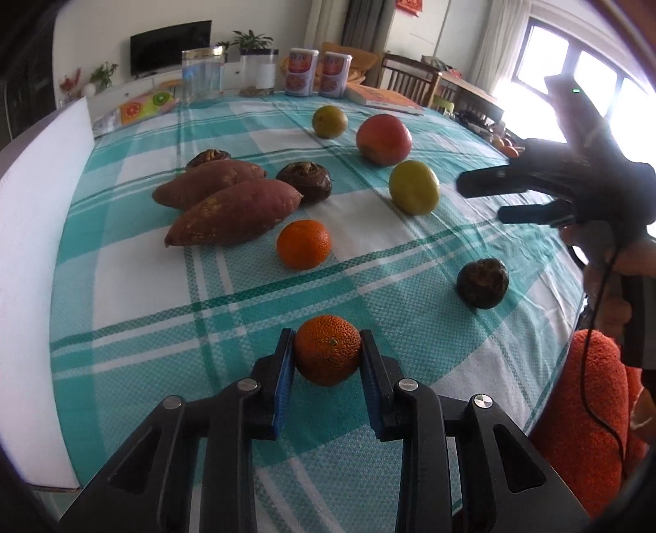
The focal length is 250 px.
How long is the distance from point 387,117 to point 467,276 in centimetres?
20.2

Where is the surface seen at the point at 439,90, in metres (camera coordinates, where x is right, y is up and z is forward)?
(1.296, 2.044, 2.101)

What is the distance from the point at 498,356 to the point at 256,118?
0.43 m

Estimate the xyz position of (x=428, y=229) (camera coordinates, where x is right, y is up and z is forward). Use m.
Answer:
(0.097, 0.039, 0.221)

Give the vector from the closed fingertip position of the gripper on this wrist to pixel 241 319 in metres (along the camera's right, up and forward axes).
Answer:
(-0.048, 0.007, 0.007)

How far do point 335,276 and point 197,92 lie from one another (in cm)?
49.3

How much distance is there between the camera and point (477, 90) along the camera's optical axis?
63.93 inches

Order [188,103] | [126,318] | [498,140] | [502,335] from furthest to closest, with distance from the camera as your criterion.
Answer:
[498,140], [188,103], [502,335], [126,318]

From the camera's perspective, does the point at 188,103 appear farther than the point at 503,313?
Yes

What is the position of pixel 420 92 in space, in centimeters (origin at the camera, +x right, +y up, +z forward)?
(81.8, 153.7, 165.7)

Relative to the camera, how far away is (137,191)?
0.631 feet

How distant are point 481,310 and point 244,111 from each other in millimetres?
447

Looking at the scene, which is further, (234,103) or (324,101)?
(324,101)

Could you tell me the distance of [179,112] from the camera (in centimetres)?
34.9

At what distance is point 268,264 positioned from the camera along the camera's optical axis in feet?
0.55

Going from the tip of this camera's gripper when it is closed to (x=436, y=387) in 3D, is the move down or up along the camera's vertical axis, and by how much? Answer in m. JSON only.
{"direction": "down", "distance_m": 0.033}

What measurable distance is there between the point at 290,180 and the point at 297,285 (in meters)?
0.09

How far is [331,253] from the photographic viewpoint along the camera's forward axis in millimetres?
180

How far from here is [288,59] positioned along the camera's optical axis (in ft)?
1.40

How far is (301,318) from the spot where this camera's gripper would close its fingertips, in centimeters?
2.1

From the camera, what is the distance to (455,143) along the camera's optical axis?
1.504 feet

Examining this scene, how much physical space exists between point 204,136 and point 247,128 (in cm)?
6.4

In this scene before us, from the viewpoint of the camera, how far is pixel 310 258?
15.6 cm

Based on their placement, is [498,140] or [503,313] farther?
[498,140]

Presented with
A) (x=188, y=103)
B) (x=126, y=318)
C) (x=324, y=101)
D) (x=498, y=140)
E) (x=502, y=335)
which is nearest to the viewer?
(x=126, y=318)

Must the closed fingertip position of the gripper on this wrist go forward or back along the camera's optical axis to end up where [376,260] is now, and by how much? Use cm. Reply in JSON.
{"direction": "forward", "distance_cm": 5.1}

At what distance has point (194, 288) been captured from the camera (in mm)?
144
